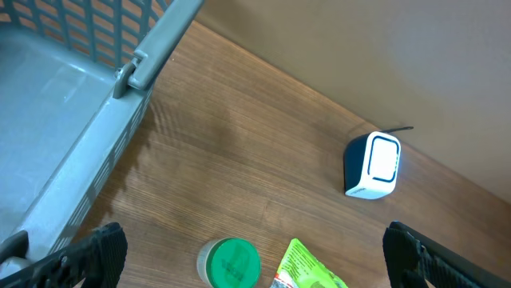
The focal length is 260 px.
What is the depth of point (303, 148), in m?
0.525
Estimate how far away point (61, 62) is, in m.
0.373
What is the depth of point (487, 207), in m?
0.707
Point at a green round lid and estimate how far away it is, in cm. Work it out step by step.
Position in the image: (233, 263)
Opposite edges: (206, 263), (260, 263)
Size in pixels = 260 - 206 = 54 px
Physical size ≈ 6.9 cm
Depth = focal length × physical size / size in pixels = 260 × 6.9 / 54 = 33.2 cm
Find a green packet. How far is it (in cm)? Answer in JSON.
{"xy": [302, 272], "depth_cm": 41.4}
